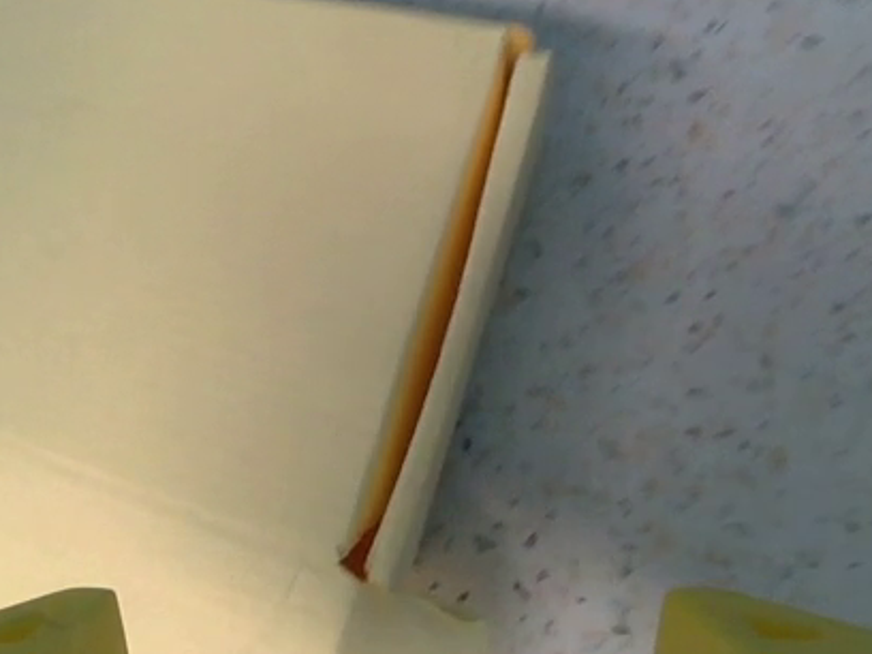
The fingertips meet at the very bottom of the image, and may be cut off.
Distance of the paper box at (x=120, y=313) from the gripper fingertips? Around 9.3cm, I'd say.
